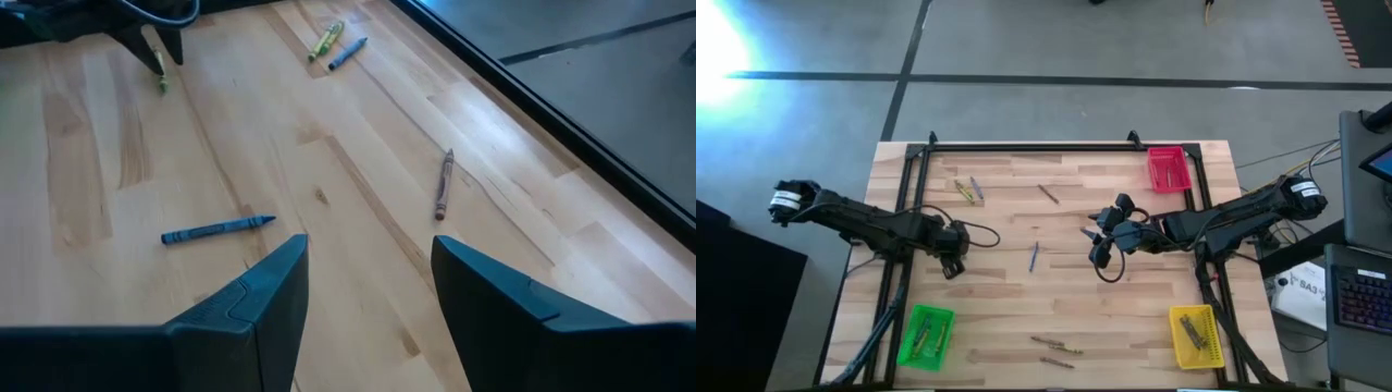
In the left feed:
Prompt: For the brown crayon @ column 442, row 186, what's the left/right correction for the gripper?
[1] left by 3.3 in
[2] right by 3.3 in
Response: [2] right by 3.3 in

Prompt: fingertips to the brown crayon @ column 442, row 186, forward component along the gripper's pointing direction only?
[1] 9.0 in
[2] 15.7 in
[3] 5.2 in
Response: [1] 9.0 in

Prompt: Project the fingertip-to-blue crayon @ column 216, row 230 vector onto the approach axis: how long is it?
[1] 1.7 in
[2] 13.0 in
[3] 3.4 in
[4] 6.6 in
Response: [4] 6.6 in

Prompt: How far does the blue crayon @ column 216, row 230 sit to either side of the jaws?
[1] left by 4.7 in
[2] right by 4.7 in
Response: [1] left by 4.7 in

